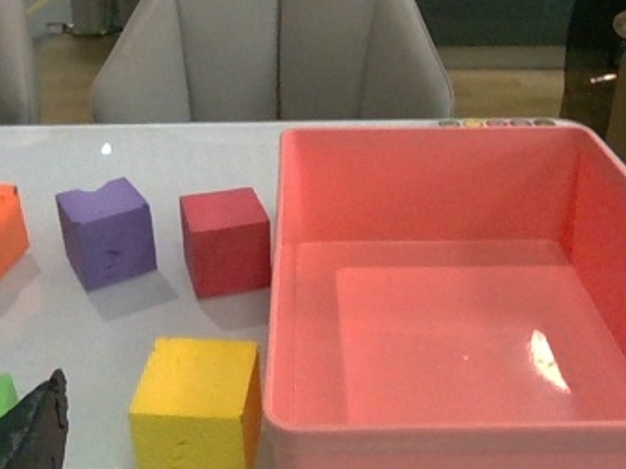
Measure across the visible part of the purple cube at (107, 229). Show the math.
True span ~ 7.3 cm
Endpoints: (98, 191), (120, 281)
Apparent span = sqrt((120 - 98)**2 + (281 - 191)**2) = 93 px
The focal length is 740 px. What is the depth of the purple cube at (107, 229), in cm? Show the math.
Distance = focal length * true span / apparent span = 740 * 7.3 / 93 = 58.1 cm
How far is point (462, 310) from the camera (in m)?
0.543
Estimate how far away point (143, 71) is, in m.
0.991
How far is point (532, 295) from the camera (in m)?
0.556
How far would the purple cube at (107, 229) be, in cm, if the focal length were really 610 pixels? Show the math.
Distance = focal length * true span / apparent span = 610 * 7.3 / 93 = 47.9 cm
